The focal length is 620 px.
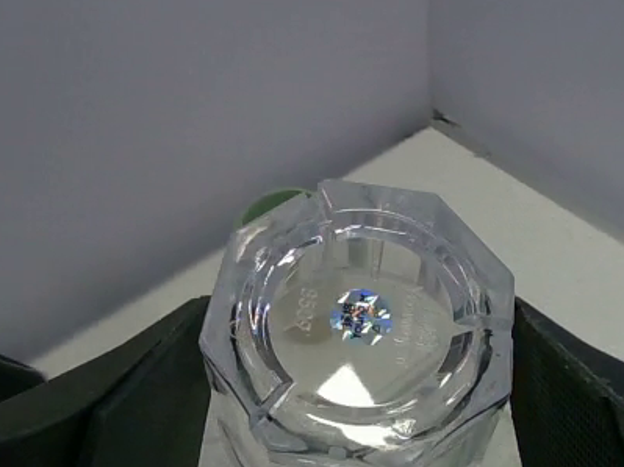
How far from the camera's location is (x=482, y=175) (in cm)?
76.6

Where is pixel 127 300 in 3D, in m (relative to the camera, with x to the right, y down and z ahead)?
(-0.217, 0.080, 0.747)

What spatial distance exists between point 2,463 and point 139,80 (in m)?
0.590

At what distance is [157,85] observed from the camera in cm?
62.5

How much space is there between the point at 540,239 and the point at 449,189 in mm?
134

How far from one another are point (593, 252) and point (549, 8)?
0.263 m

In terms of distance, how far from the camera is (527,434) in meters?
0.123

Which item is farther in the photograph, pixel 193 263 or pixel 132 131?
pixel 193 263

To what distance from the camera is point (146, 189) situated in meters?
0.682

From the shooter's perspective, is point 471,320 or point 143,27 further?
point 143,27

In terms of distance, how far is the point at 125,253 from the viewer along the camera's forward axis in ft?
2.331

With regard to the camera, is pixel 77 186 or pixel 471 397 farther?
pixel 77 186

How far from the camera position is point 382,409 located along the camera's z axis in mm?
116

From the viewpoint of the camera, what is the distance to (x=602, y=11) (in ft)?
1.858

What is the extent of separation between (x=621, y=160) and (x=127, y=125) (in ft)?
1.702

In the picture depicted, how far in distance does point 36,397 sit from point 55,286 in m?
0.633

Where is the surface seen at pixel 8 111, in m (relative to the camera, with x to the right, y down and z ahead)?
(-0.265, -0.107, 0.558)

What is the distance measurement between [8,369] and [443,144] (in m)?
0.668

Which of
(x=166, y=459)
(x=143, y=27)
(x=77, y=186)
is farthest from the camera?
(x=77, y=186)

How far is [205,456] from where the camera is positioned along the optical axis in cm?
56.2

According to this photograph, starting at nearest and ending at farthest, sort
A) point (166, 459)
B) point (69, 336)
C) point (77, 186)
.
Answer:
1. point (166, 459)
2. point (77, 186)
3. point (69, 336)

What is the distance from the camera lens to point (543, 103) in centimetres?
69.3

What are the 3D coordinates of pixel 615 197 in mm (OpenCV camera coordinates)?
(345, -41, 672)
